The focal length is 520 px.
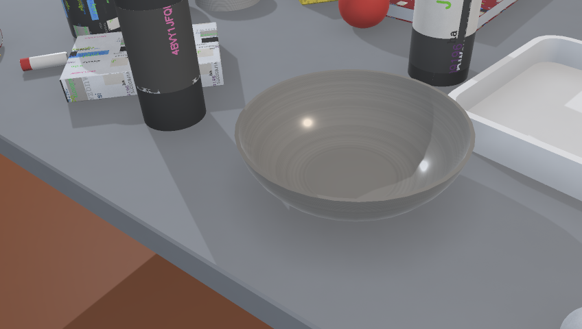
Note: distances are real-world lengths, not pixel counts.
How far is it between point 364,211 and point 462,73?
266mm

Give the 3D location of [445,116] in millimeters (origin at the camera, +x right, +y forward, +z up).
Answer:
(121, 405, 38)

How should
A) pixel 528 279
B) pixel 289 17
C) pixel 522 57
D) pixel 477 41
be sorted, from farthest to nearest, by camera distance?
pixel 289 17
pixel 477 41
pixel 522 57
pixel 528 279

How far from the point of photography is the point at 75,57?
548 mm

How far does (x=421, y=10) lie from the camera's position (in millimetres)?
493

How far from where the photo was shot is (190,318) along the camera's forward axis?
1.196m

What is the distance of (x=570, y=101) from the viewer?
485mm

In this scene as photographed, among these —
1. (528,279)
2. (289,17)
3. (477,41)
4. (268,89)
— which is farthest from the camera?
(289,17)

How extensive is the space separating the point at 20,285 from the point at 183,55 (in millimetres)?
1108

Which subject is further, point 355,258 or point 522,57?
point 522,57

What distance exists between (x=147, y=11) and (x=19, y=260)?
119.1cm

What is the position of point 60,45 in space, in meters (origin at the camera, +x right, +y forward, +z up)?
(-0.288, 0.643, 0.149)

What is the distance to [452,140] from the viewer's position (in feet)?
1.281

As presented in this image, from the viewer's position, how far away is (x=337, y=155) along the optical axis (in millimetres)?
430

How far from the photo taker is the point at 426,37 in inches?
19.68

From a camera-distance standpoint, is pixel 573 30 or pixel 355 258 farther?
pixel 573 30

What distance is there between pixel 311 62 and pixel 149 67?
0.203 meters

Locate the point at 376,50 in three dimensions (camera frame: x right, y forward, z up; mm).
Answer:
(99, 595, 132)

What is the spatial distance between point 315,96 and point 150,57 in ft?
0.471

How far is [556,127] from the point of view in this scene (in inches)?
17.77

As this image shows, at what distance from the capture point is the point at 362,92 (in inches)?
17.72

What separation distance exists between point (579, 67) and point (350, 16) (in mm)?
256
